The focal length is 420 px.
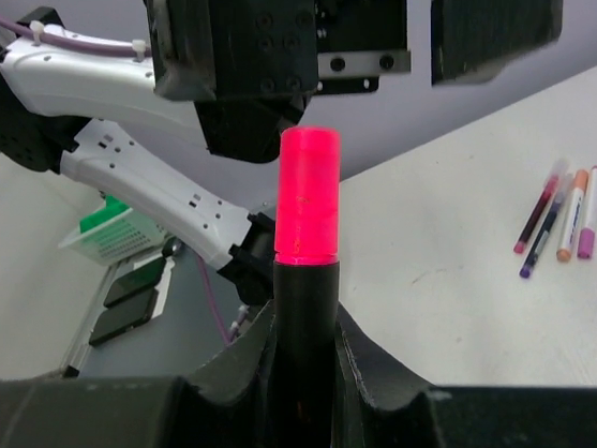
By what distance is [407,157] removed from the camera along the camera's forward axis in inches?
26.51

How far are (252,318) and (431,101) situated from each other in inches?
17.08

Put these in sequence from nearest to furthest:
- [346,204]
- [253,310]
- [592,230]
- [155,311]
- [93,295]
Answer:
1. [592,230]
2. [253,310]
3. [346,204]
4. [155,311]
5. [93,295]

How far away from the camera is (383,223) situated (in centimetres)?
60.0

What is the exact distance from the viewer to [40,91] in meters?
0.347

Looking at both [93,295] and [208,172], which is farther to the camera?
[93,295]

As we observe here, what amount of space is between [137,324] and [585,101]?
775 mm

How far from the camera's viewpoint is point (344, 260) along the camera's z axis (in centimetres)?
59.2

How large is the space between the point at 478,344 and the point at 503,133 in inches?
12.85

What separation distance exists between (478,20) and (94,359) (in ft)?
2.727

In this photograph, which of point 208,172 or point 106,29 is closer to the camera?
point 106,29

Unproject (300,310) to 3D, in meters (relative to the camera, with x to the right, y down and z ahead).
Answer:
(0.001, 0.020, 0.099)

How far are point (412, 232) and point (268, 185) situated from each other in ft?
1.071

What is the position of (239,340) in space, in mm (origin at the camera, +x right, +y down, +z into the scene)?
(-14, 28, 102)

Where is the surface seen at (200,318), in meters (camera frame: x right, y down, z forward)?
(-0.155, 0.152, 0.672)

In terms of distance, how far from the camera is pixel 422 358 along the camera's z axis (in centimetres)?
42.8

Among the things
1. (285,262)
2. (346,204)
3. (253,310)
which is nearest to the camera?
(285,262)

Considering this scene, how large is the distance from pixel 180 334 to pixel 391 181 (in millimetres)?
412

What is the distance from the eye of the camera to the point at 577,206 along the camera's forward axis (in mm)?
437

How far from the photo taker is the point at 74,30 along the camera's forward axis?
0.627 m

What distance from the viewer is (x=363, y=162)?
2.457 feet

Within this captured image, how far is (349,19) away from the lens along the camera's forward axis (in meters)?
0.174
